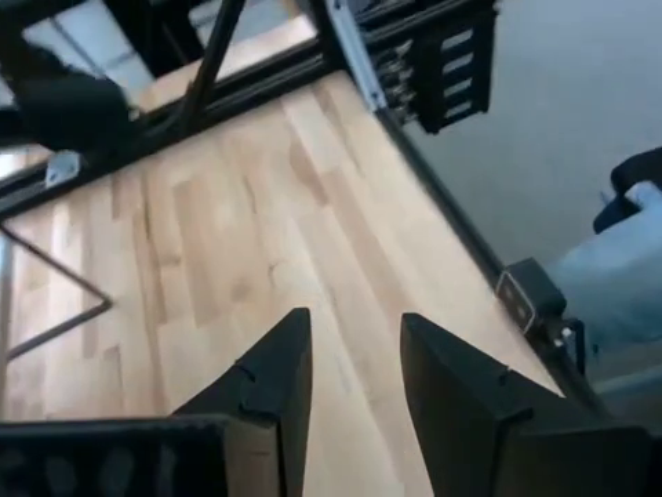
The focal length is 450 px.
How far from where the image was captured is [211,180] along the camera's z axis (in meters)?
0.563

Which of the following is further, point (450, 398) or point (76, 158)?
point (76, 158)

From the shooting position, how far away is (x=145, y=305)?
48.1 cm

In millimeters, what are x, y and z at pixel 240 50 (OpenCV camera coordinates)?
(-141, -306, 688)

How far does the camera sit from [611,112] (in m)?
1.503

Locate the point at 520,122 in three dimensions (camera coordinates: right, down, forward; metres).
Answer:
(0.657, -0.439, 1.568)

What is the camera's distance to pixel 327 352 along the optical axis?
40.5 centimetres

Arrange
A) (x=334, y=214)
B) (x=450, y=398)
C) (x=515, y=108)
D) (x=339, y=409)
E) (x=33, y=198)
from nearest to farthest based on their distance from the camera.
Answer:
(x=450, y=398) → (x=339, y=409) → (x=334, y=214) → (x=33, y=198) → (x=515, y=108)

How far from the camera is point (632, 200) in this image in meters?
0.707

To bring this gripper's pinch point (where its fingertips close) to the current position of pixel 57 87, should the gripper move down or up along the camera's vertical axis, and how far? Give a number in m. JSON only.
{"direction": "up", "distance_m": 0.085}

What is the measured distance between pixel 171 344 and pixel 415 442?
25.5 centimetres

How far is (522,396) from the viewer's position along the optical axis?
0.066 metres

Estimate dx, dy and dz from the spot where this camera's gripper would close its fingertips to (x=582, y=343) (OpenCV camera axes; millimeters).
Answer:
(188, 53, 240)

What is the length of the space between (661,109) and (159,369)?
1.709 metres

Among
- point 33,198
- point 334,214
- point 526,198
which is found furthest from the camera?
point 526,198

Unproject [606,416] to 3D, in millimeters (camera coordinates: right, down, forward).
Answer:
(201, 123, 329)

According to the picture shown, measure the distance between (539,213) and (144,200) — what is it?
1.178m

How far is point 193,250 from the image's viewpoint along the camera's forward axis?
0.507 metres

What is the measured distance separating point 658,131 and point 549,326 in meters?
1.455

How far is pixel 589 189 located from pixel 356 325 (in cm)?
124.4

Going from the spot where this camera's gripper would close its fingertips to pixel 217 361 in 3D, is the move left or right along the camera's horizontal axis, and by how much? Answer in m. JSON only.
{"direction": "left", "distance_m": 0.117}

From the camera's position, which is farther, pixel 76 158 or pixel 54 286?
pixel 76 158

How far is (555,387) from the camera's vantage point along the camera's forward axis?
13.68 inches

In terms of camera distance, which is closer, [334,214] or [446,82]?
[334,214]

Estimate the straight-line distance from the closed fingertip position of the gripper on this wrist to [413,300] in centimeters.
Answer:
31.3

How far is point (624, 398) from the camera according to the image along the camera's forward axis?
0.952 meters
